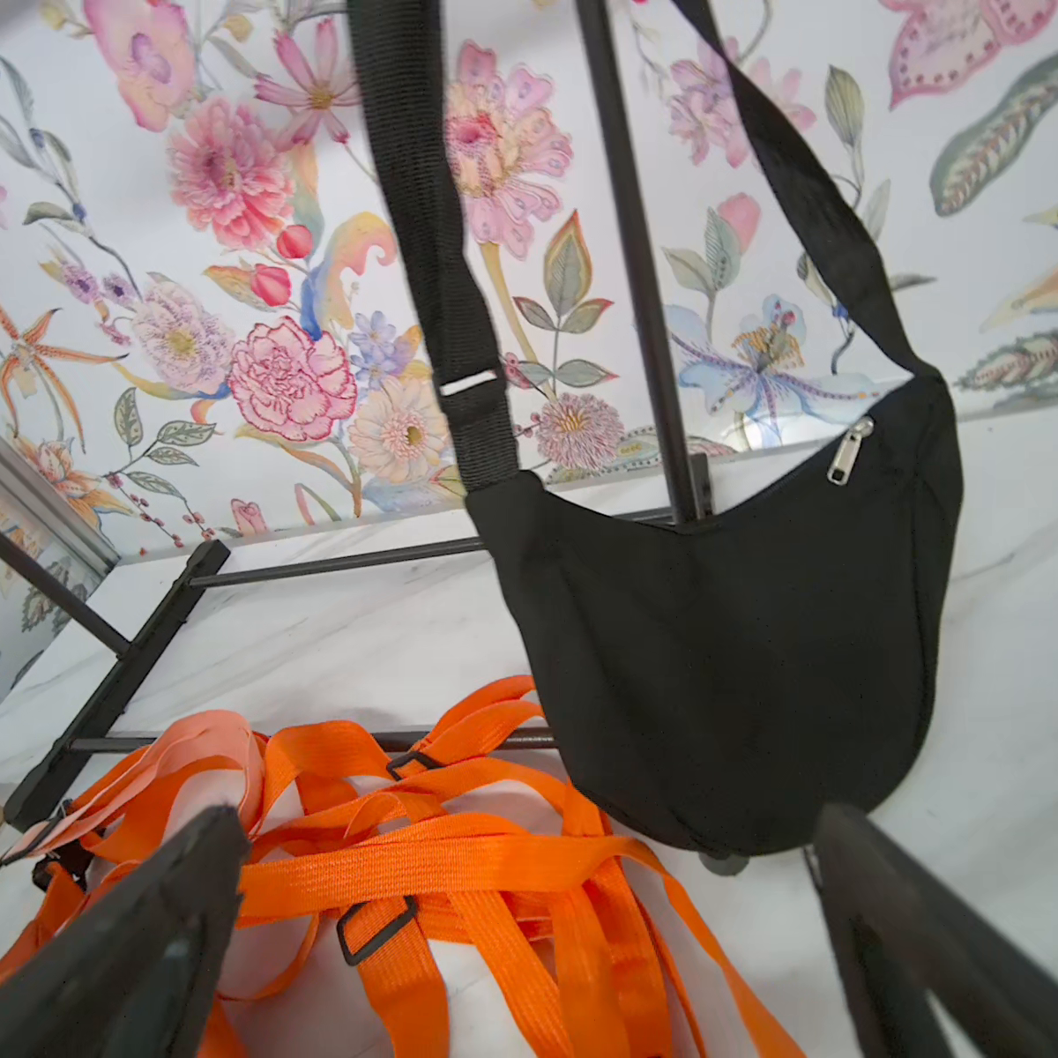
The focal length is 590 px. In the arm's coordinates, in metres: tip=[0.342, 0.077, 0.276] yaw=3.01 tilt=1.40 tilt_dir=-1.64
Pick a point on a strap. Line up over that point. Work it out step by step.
Strap: at (430, 229)
Where the gripper would land: below the image
Gap right in the image: about -0.018 m
Gap up in the image: about 0.169 m
Image right, in the arm's axes = (cos(yaw), sin(yaw)) = (cos(3.01), sin(3.01)) = (-0.991, 0.131)
Image up, in the arm's axes = (-sin(yaw), cos(yaw)) = (-0.131, -0.991)
Move = gap right * image right + gap up * image up = -0.018 * (-0.991, 0.131) + 0.169 * (-0.131, -0.991) = (-0.004, -0.170) m
Target = tip + move = (0.342, 0.077) + (-0.004, -0.170) = (0.338, -0.093) m
Distance to move = sqrt((-0.004)^2 + (-0.170)^2) = 0.170 m
Lined up to begin with (within 0.02 m)? 0.170 >= 0.02, so no
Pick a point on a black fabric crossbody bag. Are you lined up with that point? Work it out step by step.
Black fabric crossbody bag: at (726, 640)
Where the gripper would land: below the image
Gap right in the image: about 0.052 m
Gap up in the image: about 0.176 m
Image right, in the arm's axes = (cos(yaw), sin(yaw)) = (cos(3.01), sin(3.01)) = (-0.991, 0.131)
Image up, in the arm's axes = (-sin(yaw), cos(yaw)) = (-0.131, -0.991)
Move = gap right * image right + gap up * image up = 0.052 * (-0.991, 0.131) + 0.176 * (-0.131, -0.991) = (-0.075, -0.168) m
Target = tip + move = (0.342, 0.077) + (-0.075, -0.168) = (0.267, -0.091) m
Distance to move = sqrt((-0.075)^2 + (-0.168)^2) = 0.184 m
Lined up (within 0.02 m)? 0.184 >= 0.02, so no
